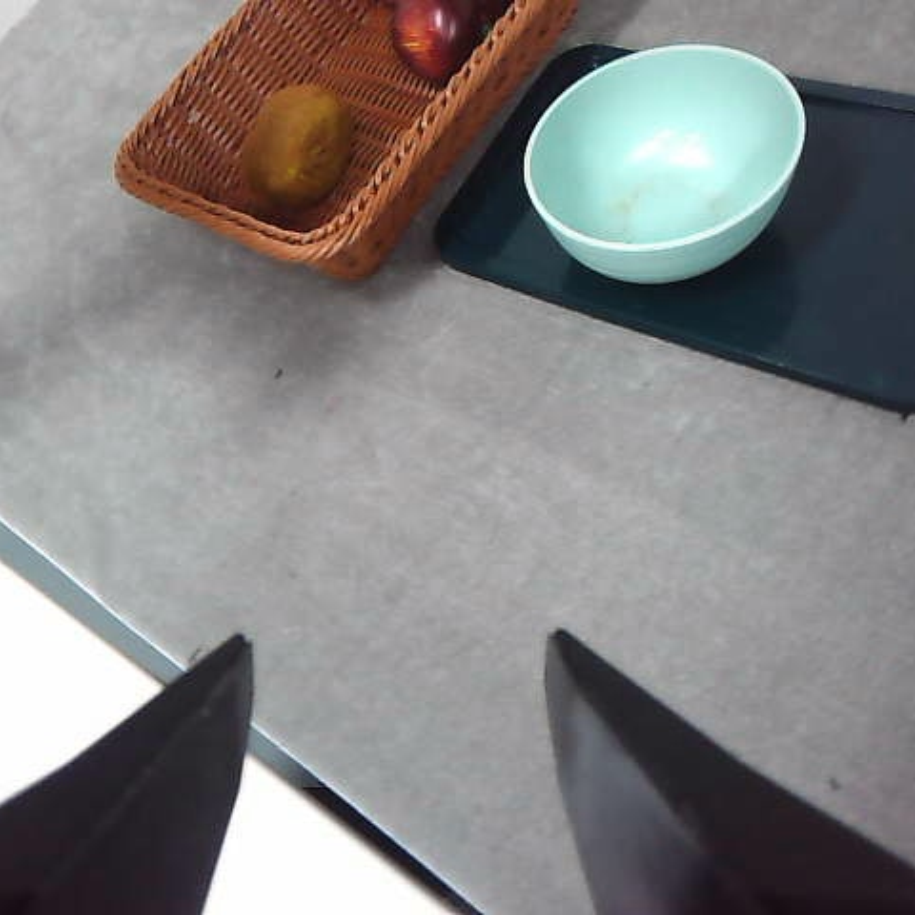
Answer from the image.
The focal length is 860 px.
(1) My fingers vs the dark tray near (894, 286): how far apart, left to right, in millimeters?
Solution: Estimate: 216 millimeters right.
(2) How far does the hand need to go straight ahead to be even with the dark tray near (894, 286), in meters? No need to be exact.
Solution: About 0.27 meters, forward only.
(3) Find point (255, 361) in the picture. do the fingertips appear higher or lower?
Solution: The fingertips are lower in the picture.
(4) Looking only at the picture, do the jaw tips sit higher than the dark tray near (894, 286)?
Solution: No.
